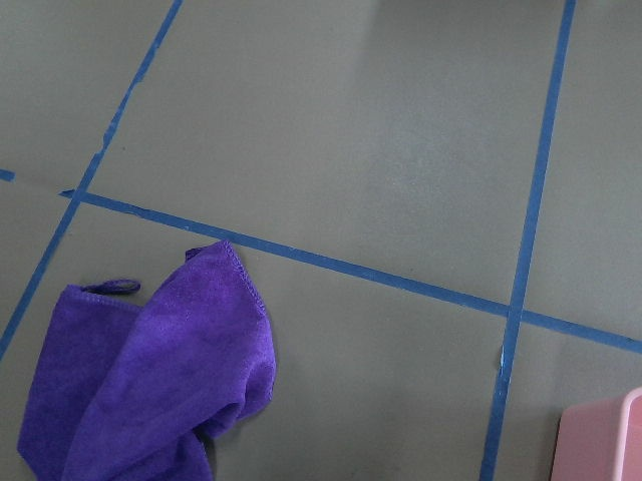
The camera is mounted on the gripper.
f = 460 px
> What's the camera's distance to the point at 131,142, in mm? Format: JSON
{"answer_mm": 452}
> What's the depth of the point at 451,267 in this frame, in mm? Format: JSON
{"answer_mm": 391}
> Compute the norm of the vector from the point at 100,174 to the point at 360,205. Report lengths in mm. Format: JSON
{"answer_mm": 249}
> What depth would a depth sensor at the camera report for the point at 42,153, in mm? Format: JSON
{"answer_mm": 454}
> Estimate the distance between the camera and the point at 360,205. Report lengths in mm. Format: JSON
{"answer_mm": 415}
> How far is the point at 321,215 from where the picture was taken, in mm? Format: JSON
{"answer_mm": 415}
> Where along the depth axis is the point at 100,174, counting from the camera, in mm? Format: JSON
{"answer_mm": 442}
